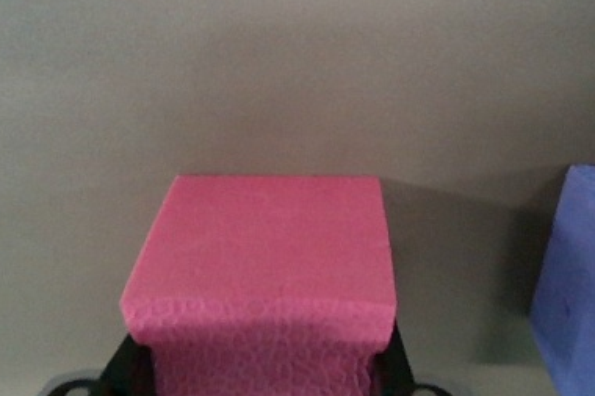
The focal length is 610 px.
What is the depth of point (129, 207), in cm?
18.2
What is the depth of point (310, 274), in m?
0.135
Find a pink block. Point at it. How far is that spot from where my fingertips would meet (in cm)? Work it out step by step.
Where the fingertips would meet: pixel (267, 361), depth ≈ 16.4 cm
Pink block: pixel (260, 290), depth ≈ 13.0 cm
Forward = object depth - fingertip depth = 13.0 - 16.4 = -3.4 cm
Right of the fingertips ≈ 0.1 cm
Down from the fingertips ≈ -2.8 cm
Total distance = sqrt(forward^2 + right^2 + down^2) = sqrt((-3.4)^2 + 0.1^2 + (-2.8)^2) = 4.4 cm
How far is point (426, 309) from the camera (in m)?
0.193
